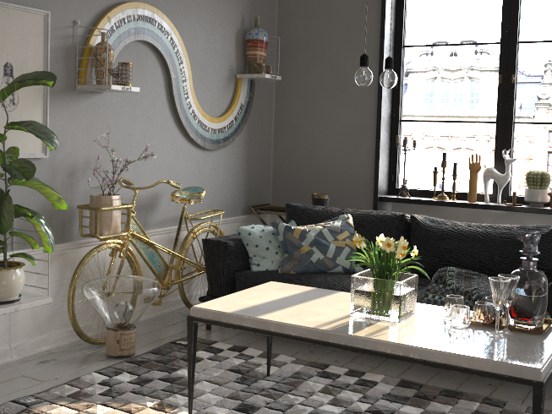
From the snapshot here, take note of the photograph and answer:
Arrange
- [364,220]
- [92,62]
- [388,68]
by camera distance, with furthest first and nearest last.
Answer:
[364,220]
[92,62]
[388,68]

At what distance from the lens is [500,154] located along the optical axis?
5646 mm

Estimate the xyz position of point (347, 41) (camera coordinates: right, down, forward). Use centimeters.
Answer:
(57, -132, 596)

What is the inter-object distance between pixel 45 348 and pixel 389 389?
1913mm

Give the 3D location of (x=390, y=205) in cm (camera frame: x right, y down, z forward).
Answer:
(94, -1, 616)

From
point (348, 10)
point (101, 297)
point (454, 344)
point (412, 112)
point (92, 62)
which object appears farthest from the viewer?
point (412, 112)

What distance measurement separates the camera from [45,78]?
349 cm

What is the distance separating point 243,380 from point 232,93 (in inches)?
103

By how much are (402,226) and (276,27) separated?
2.36 meters

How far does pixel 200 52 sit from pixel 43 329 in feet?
7.43

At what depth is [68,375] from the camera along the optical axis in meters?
3.81

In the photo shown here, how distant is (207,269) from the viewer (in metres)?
4.75

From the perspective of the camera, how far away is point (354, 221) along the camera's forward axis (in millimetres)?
4852

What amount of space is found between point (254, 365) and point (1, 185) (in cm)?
164

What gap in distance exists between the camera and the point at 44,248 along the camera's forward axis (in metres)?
3.70

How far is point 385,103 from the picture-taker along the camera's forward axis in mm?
5879

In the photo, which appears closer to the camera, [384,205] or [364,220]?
[364,220]

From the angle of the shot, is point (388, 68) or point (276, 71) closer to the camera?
point (388, 68)

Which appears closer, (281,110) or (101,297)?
(101,297)

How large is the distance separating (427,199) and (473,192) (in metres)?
0.34

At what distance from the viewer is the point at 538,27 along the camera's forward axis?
3453 centimetres

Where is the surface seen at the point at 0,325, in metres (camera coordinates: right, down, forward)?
(-1.46, 0.63, 3.93)

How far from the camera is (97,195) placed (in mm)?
4233
